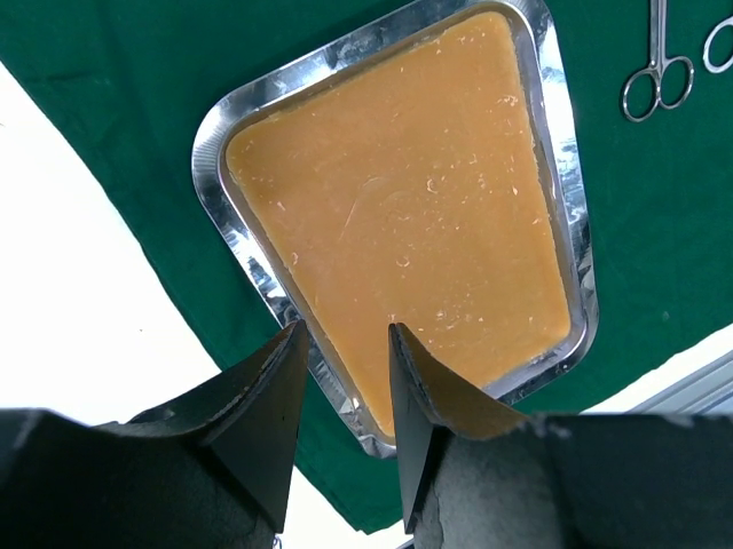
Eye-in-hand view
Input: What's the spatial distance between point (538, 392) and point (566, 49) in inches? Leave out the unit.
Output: 9.2
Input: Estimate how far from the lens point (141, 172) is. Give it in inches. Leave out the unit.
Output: 7.9
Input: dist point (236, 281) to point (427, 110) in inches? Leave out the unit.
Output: 5.2
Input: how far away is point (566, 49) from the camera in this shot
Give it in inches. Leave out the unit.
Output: 9.3
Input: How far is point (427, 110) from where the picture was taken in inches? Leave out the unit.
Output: 8.9
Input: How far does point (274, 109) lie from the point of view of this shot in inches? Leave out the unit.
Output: 8.0
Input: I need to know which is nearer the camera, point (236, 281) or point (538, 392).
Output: point (236, 281)
